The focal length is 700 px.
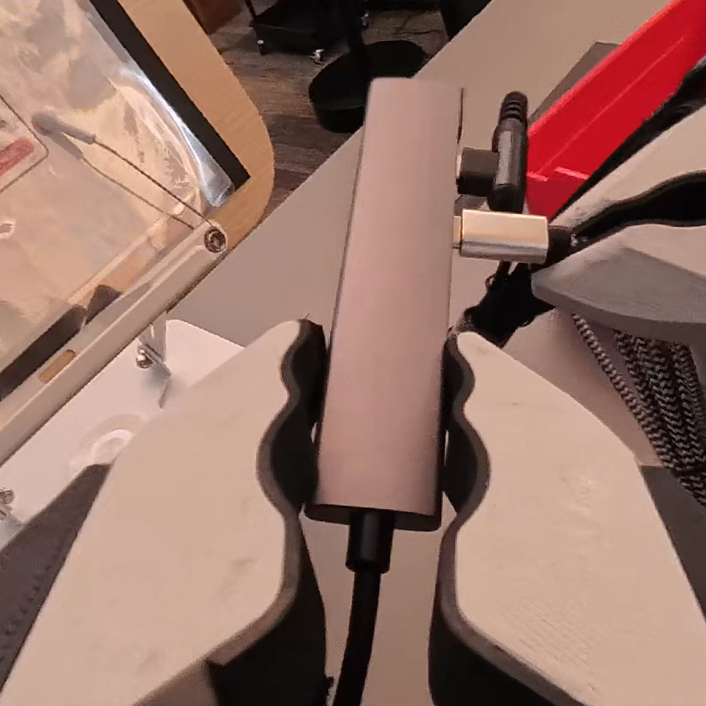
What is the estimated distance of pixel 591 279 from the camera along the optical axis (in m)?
0.137

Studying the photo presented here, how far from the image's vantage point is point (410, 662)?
325 millimetres

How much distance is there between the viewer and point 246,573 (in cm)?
7.7

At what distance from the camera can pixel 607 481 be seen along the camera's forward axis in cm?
8.8

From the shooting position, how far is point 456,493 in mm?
104

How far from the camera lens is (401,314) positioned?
5.13 inches

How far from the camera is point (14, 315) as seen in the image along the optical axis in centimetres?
32.2

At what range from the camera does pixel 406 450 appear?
0.119 meters

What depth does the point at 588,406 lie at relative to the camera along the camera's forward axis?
391mm
